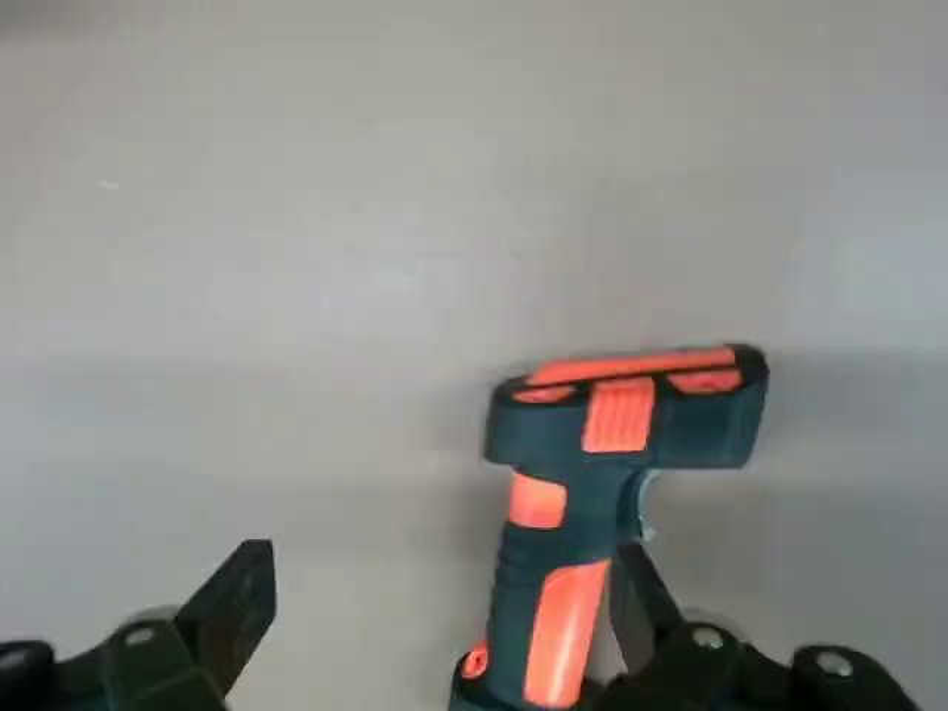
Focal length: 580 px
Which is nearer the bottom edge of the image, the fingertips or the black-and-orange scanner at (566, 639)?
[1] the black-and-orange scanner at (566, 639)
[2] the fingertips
1
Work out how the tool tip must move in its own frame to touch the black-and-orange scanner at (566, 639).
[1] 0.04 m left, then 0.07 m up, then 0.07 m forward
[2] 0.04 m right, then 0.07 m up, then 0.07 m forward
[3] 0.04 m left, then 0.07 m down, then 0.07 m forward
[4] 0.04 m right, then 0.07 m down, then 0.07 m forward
4
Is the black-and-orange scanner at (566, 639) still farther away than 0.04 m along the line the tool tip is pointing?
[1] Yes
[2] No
1
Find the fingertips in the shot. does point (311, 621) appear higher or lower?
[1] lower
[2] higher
1
